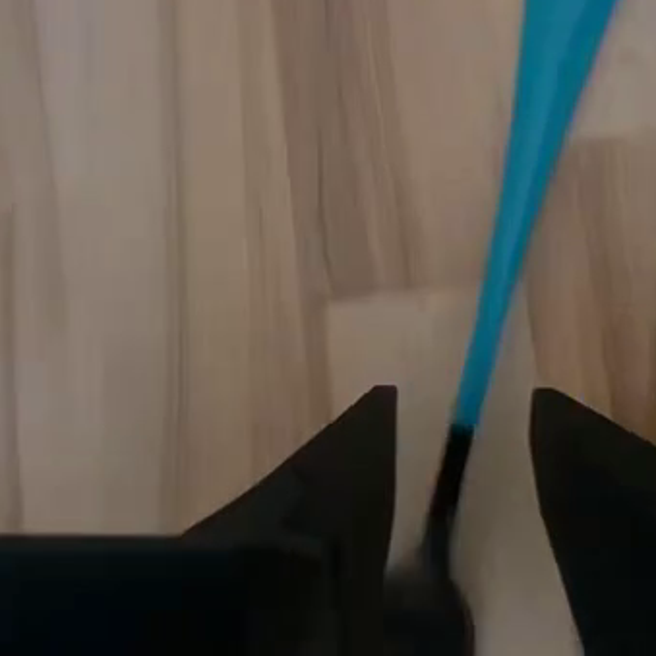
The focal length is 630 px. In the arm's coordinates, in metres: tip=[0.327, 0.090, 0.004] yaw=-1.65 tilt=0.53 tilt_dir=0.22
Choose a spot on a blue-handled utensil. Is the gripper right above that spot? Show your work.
Blue-handled utensil: pixel (558, 78)
Spot straight below the gripper: (482, 421)
Error right in the image ≈ 0.017 m
Error up in the image ≈ 0.069 m
Image right, in the arm's axes = (cos(yaw), sin(yaw)) = (cos(-1.65), sin(-1.65)) = (-0.079, -0.997)
Image up, in the arm's axes = (-sin(yaw), cos(yaw)) = (0.997, -0.079)
Move = error right · image right + error up · image up = 0.017 · (-0.079, -0.997) + 0.069 · (0.997, -0.079) = (0.067, -0.022) m
Target = tip + move = (0.327, 0.090) + (0.067, -0.022) = (0.394, 0.068) m
Length of the move = √(0.067² + (-0.022)²) = 0.071 m
Lined up (within 0.02 m)? 0.071 ≥ 0.02, so no
